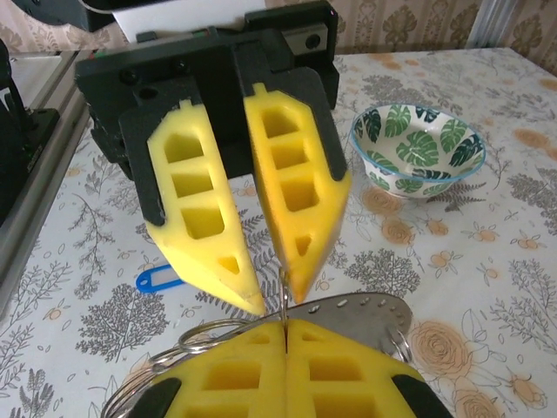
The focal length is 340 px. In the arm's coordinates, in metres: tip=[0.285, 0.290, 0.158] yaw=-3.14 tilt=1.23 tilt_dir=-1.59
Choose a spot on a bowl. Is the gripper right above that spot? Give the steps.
Bowl: at (416, 150)
Where the gripper would land: below the picture
Error right in the picture ≈ 0.153 m
Error up in the picture ≈ 0.261 m
Picture right, in the arm's axes = (cos(yaw), sin(yaw)) = (cos(-3.14), sin(-3.14)) = (-1.000, -0.002)
Picture up, in the arm's axes = (-sin(yaw), cos(yaw)) = (0.002, -1.000)
Move = error right * picture right + error up * picture up = 0.153 * (-1.000, -0.002) + 0.261 * (0.002, -1.000) = (-0.152, -0.261) m
Goal = tip + move = (0.285, 0.290) + (-0.152, -0.261) = (0.133, 0.029) m
Distance to move = sqrt((-0.152)^2 + (-0.261)^2) = 0.302 m
Lined up (within 0.02 m)? 0.302 >= 0.02, so no
